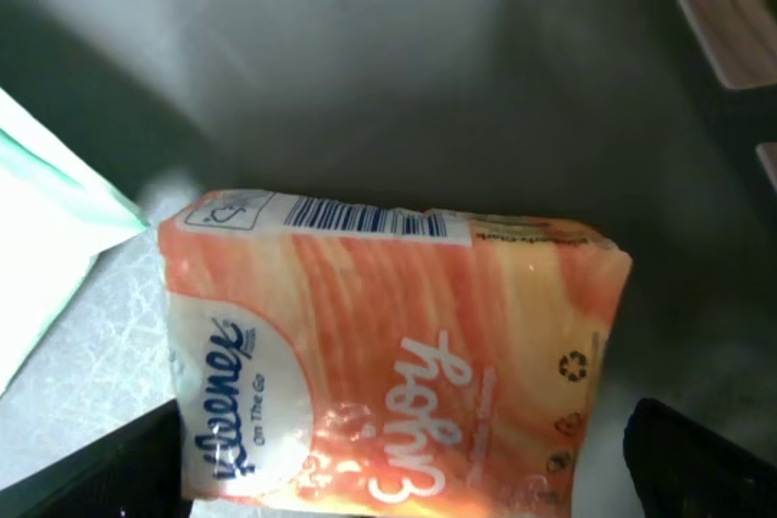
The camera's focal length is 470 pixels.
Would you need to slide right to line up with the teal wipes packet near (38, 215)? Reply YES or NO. NO.
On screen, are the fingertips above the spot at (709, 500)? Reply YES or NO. YES.
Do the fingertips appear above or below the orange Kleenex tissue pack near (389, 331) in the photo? Below.
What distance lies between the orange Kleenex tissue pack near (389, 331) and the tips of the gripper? About 3.3 cm.
